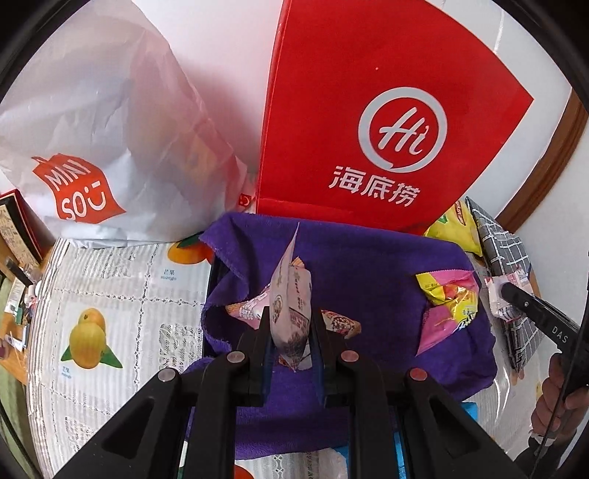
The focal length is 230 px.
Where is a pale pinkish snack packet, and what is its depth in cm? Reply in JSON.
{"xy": [289, 310], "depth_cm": 9.6}
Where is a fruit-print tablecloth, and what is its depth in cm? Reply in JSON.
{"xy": [110, 295], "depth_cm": 18.0}
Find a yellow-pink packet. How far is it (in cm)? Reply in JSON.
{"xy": [447, 299], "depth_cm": 19.2}
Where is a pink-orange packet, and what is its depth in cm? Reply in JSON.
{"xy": [247, 313], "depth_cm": 17.3}
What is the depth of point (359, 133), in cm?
15.7
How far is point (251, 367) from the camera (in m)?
0.072
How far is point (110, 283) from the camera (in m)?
0.186
